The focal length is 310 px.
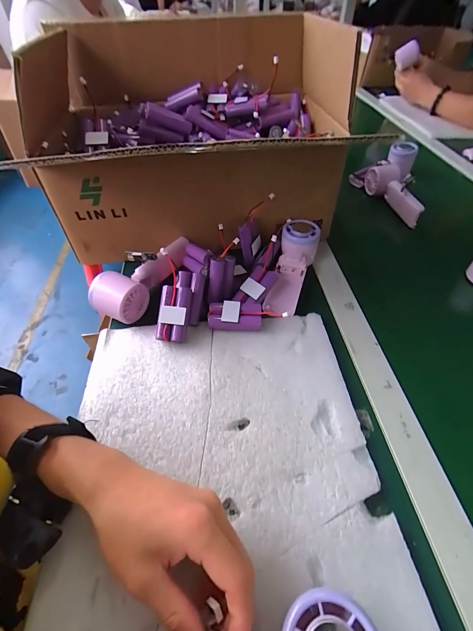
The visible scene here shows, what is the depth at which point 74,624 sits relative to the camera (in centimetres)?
21.1

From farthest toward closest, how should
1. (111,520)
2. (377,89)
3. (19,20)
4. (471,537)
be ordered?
(377,89) > (19,20) > (471,537) > (111,520)

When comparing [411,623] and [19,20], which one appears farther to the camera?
[19,20]

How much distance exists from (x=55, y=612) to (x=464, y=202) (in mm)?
1014

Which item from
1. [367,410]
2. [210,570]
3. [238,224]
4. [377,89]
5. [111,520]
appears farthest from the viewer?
[377,89]

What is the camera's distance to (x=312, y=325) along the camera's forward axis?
0.389 metres

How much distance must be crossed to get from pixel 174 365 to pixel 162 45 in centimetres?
56.5

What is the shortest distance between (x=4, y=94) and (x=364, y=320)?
144.1cm

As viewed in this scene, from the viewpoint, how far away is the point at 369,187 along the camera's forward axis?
637 mm

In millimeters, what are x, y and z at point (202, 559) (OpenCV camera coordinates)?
(-20, 145, 183)

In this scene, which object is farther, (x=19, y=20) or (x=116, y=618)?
(x=19, y=20)

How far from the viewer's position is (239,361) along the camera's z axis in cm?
35.5

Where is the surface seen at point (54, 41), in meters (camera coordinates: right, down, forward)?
(-0.258, -0.389, 0.437)

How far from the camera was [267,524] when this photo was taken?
25.1 cm

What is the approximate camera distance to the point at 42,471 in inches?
9.22

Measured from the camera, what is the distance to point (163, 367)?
351 millimetres

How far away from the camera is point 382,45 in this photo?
1240mm

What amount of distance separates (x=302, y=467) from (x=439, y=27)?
183.3 centimetres

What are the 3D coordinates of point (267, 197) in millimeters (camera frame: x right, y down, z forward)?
(43, -166, 433)

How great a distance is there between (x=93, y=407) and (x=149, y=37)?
58.2 cm

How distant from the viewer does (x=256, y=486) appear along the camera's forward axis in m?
0.271

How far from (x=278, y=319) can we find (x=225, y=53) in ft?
1.755

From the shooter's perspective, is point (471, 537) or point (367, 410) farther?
point (367, 410)
